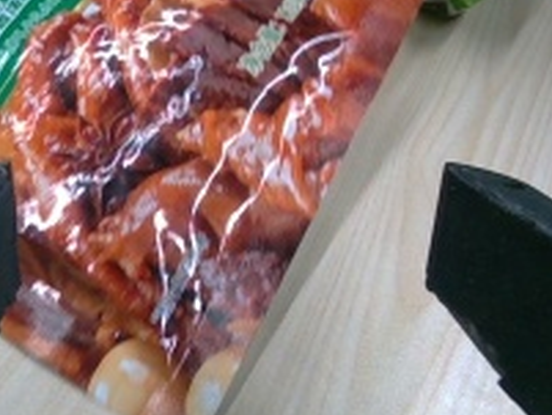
Depth of the spot at <503, 116> from the viewer? Report lengths in meters. Tell me briefly.

Depth: 0.232 meters.

What's the depth of the spot at <421, 185> in this frame? Report lengths in meters. Tell me briefly.

0.204 meters from the camera.

what depth is the spot at <75, 270> at
Report lengths in meters. Answer in a sentence.

It's about 0.151 meters away.

